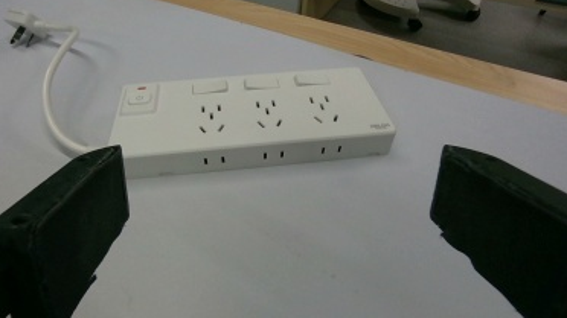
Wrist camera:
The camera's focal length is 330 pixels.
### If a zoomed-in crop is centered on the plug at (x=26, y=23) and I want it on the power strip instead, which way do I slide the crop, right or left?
Right.

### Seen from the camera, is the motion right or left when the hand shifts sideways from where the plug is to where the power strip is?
Right.

